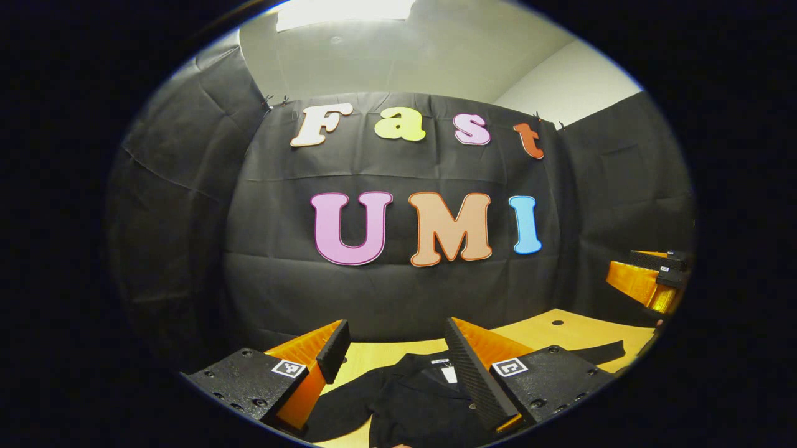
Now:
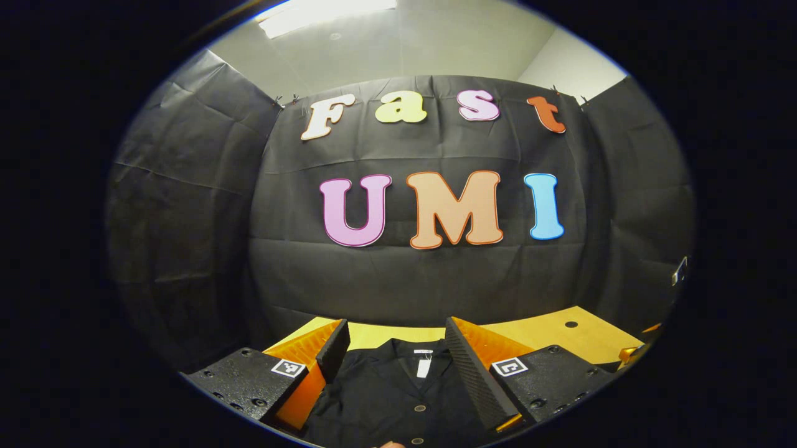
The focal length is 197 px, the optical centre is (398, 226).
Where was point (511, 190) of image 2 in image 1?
[498, 210]
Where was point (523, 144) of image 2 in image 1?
[509, 168]
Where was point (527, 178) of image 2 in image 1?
[511, 200]
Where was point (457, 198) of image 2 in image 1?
[454, 217]
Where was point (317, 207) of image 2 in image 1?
[308, 222]
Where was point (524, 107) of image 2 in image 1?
[510, 134]
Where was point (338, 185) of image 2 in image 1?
[333, 199]
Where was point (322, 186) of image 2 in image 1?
[314, 200]
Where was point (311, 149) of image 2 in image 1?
[301, 157]
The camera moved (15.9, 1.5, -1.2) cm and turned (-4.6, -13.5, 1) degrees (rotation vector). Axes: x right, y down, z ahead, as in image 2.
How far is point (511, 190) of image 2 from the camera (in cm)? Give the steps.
Same point in image 1: (498, 210)
Lens distortion: too large to triangulate
Depth by eye: about 61.9 cm
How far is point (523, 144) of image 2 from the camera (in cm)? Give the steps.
Same point in image 1: (509, 168)
Lens distortion: too large to triangulate
Depth by eye: about 61.2 cm
